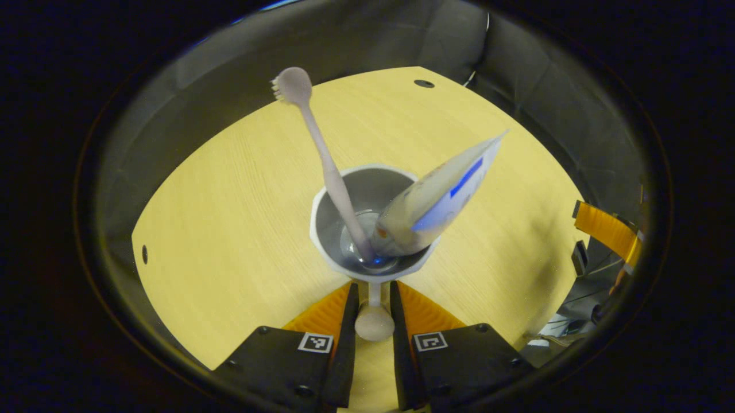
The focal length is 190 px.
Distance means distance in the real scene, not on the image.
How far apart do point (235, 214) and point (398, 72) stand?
20.74 inches

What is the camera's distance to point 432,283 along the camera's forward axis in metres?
0.18

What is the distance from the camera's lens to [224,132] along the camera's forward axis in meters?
0.27

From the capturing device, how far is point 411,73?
1.178 feet

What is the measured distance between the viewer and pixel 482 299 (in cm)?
16.7

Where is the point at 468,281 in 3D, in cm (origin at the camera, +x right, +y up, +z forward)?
(11.7, -9.4, 17.5)

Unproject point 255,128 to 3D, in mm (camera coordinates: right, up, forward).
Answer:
(-211, 175, 266)

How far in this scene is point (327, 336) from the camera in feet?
0.21

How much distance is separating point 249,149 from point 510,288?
0.46 metres

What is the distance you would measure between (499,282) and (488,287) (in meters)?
0.02

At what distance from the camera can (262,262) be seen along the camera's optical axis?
0.18 metres

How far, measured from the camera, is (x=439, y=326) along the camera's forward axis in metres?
0.07

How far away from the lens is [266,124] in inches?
10.57

